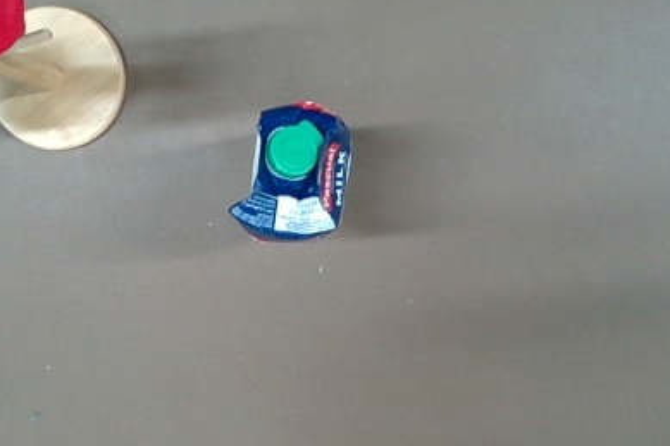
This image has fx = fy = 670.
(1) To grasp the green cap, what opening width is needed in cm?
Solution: 3.8
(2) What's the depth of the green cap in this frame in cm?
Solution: 40.9
